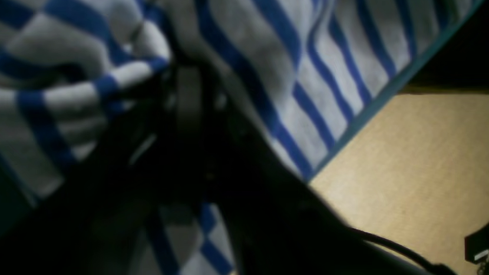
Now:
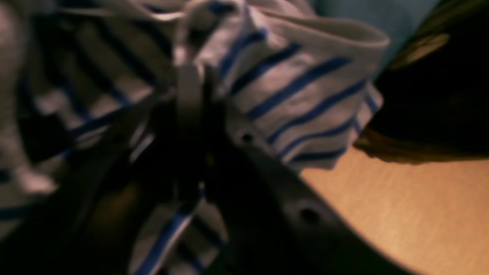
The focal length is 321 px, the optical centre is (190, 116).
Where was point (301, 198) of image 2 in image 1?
on the gripper
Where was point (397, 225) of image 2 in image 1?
[359, 153]
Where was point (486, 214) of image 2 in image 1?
[439, 150]
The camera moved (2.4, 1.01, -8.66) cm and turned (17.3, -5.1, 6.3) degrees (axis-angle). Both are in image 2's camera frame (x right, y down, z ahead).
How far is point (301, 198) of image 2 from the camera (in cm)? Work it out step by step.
Match in image 1: it moves with the camera, so can't triangulate
Depth by eye ≈ 6.6 cm
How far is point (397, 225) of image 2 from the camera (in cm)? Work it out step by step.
Match in image 1: (359, 153)
Lens distortion: small
Corrected for the turn = (359, 153) rotated by (-17.3, 5.1, -6.3) degrees = (422, 239)
Disparity in x = 422 - 397 = 25 px
Pixels from centre = 422 - 190 = 232 px
Depth = (focal length · move right - pixels from centre · move ahead) / disparity = (321 · 2.4 - 232 · (-8.66)) / 25 = (770.4 - (-2009.12)) / 25 = 2779.52 / 25 = 111.2 cm
